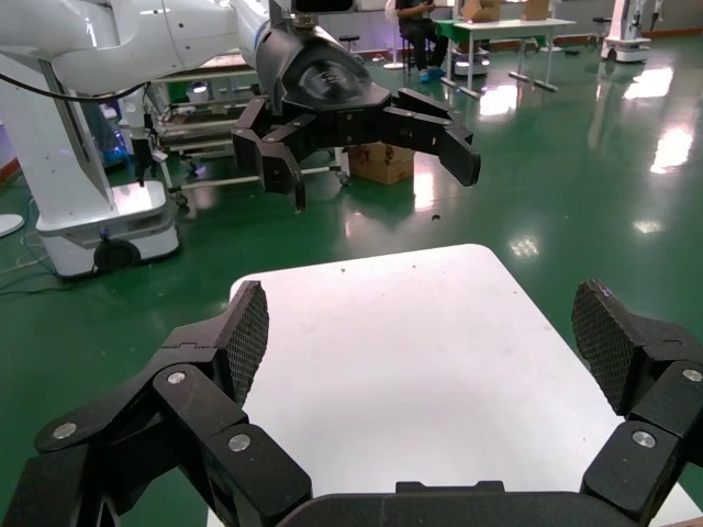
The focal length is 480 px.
Estimate the camera's range to point (411,204). Answer: 2.66m
What's the as-the-crow-flies distance from point (688,180) to point (264,223)? Answer: 2.43m
How far away does point (281,395) sit from the point where this was shot? Answer: 0.72m
How far back from the lens is point (264,223)? Answer: 2.60m
please estimate depth for point (473,202) Answer: 2.63m
How far does point (688,180) lie from the point of view of this shot? Answer: 2.63m
Need depth of point (264,234) from the camera. Answer: 2.51m
